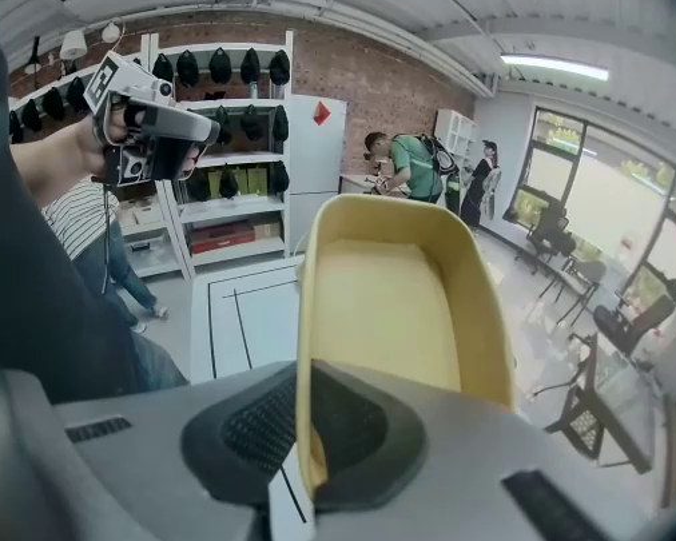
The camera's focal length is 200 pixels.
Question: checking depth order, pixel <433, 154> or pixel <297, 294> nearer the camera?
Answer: Pixel <297, 294>

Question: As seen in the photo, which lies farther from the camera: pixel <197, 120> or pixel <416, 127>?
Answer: Pixel <416, 127>

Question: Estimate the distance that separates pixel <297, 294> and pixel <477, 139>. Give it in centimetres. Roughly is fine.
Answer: 428 cm

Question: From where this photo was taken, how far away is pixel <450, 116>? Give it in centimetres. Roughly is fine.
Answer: 234 cm

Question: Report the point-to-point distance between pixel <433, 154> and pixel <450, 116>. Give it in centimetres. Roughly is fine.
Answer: 189 cm

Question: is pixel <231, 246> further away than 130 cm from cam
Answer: Yes

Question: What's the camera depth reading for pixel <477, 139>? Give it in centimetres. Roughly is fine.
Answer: 291 cm

